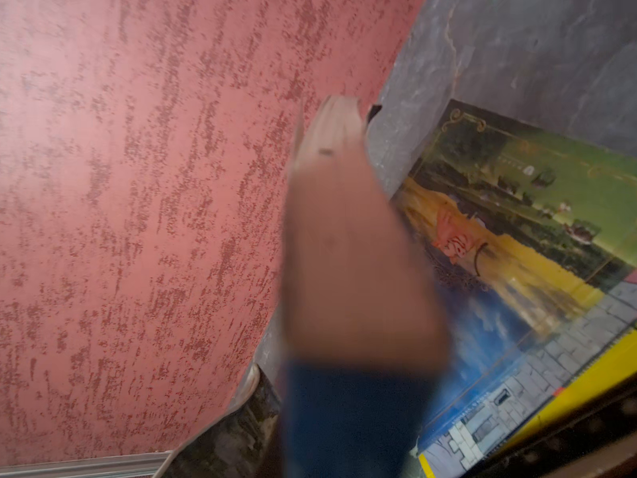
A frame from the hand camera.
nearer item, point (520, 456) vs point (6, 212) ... point (520, 456)
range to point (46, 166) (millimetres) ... 336
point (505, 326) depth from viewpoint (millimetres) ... 159
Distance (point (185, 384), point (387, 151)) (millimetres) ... 651
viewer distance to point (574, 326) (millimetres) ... 137
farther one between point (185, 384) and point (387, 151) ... point (185, 384)
